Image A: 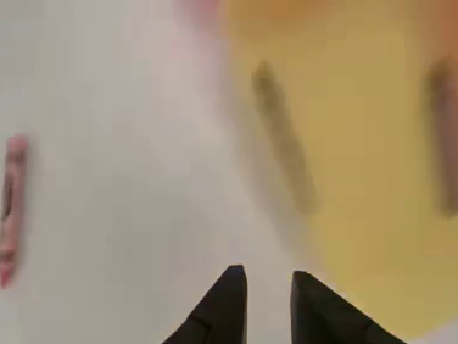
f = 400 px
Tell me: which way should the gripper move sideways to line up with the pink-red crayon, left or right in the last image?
left
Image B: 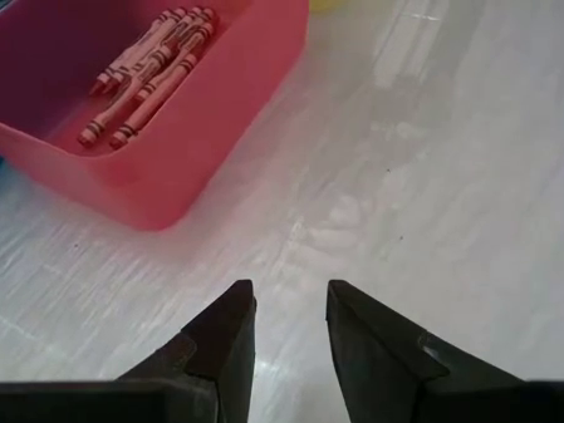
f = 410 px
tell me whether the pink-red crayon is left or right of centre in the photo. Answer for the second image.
left
